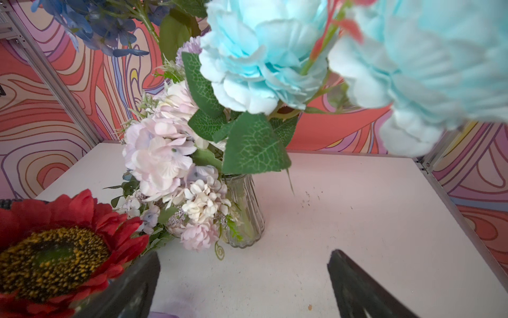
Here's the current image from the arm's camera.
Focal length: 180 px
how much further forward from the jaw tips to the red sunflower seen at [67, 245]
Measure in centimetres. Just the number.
1.9
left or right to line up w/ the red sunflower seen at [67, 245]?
left
